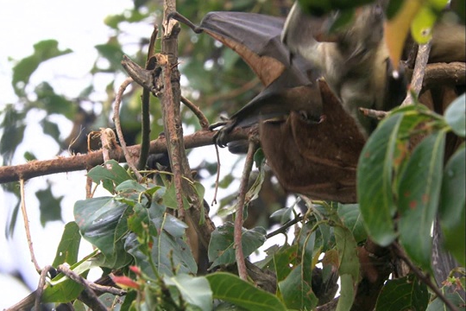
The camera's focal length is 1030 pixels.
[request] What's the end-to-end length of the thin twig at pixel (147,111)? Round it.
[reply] approx. 6in
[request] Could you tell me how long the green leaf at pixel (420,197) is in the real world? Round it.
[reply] approx. 3in
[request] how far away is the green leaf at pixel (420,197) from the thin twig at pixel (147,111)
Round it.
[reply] approx. 17in
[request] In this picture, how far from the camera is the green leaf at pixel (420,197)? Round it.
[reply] approx. 26in
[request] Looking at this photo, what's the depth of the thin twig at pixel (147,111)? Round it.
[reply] approx. 42in
